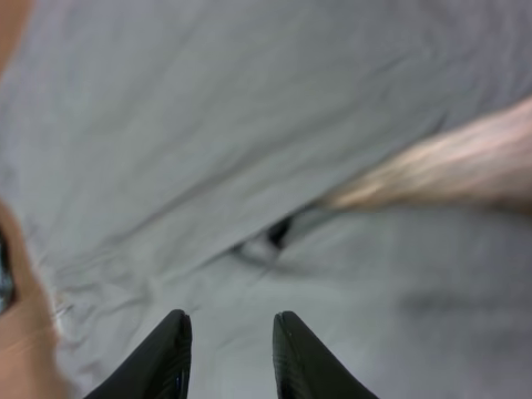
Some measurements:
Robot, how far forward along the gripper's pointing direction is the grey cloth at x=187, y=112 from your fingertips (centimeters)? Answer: 17.6 centimeters or so.
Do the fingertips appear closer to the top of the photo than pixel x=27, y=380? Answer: Yes.
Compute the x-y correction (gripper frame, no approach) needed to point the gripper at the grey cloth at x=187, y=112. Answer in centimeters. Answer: Go 3.0 centimeters to the left and 2.2 centimeters up.
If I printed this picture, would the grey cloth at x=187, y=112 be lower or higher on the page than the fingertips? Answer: The grey cloth at x=187, y=112 is higher in the picture.
